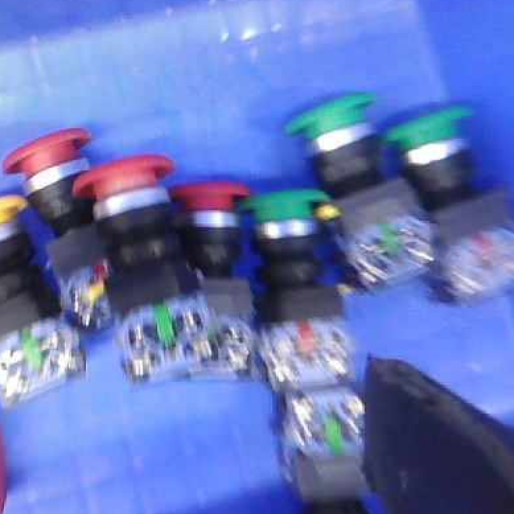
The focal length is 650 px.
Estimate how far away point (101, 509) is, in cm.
26.9
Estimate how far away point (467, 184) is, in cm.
26.7
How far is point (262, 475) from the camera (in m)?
0.276
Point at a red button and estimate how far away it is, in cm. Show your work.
Location: (54, 148)
Edge pixels: (2, 169), (91, 135)
Apparent size = sqrt((91 - 2)^2 + (169 - 135)^2) = 95 px
Real size: about 3.6 cm
Depth = focal length * real size / apparent size = 650 * 3.6 / 95 = 24.6 cm
